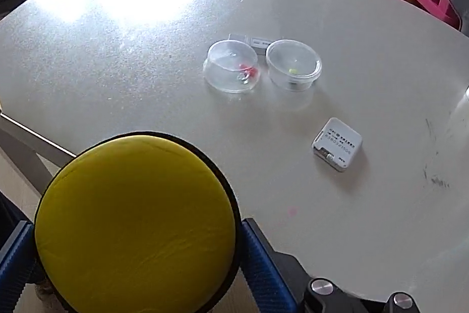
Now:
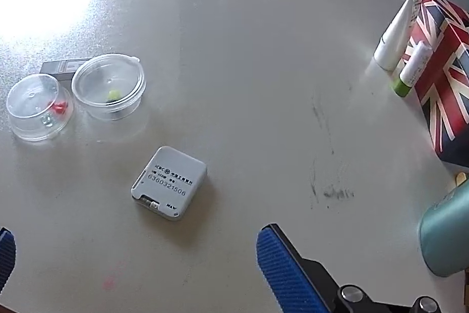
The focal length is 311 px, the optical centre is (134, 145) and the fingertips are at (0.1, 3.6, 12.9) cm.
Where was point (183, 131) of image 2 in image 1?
[343, 111]
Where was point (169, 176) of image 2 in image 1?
[339, 139]
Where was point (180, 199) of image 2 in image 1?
[347, 156]
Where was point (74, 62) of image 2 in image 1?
[258, 40]
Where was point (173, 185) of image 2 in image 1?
[342, 145]
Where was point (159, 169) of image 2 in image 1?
[332, 132]
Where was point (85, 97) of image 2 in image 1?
[278, 67]
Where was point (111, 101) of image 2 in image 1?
[297, 75]
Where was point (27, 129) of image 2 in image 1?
[226, 82]
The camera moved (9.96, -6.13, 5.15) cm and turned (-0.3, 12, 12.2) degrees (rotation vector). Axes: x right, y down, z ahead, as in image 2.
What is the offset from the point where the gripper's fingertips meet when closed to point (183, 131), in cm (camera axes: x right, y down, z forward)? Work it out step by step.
Same point in image 1: (343, 111)
Lens distortion: too large to triangulate
Estimated depth: about 24.0 cm
Right of the camera: about 3.9 cm
Down from the camera: about -1.2 cm
Offset = (right, down, depth) - fingertips = (3.9, -1.2, 24.0) - (0.1, 3.6, 12.9) = (3.8, -4.8, 11.1) cm
Between the fingers? no
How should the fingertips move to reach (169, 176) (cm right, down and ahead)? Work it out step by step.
Same point in image 1: (339, 139)
Lens distortion: too large to triangulate
Estimated depth: about 21.1 cm
Right of the camera = (x - centre x) * depth / focal length = (169 - 134) * 21.1 / 311 = 2.4 cm
Down from the camera = (y - centre y) * depth / focal length = (176 - 145) * 21.1 / 311 = 2.1 cm
Offset = (right, down, depth) - fingertips = (2.4, 2.1, 21.1) - (0.1, 3.6, 12.9) = (2.3, -1.5, 8.2) cm
Between the fingers? no
